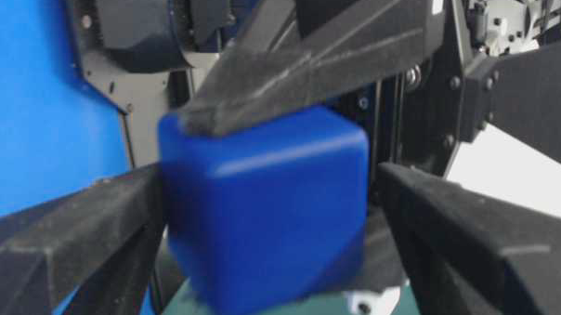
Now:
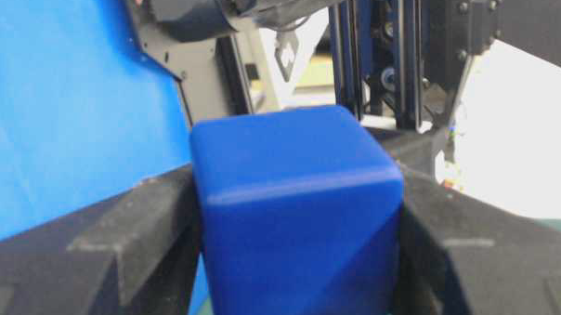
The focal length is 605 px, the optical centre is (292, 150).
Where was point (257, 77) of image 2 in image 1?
hidden
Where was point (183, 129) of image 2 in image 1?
[123, 165]
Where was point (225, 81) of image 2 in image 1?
hidden
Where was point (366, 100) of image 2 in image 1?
hidden
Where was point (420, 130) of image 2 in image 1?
hidden
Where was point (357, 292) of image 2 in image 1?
moved
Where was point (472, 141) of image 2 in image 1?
hidden
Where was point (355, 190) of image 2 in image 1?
moved
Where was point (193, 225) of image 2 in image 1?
on the gripper
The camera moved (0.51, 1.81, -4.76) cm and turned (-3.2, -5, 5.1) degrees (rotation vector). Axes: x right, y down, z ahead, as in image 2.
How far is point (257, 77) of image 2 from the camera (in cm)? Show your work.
In image 1: hidden, so can't triangulate
Depth by eye ≈ 114.6 cm
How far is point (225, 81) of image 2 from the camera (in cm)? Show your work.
In image 1: hidden, so can't triangulate
Depth by eye ≈ 80.0 cm
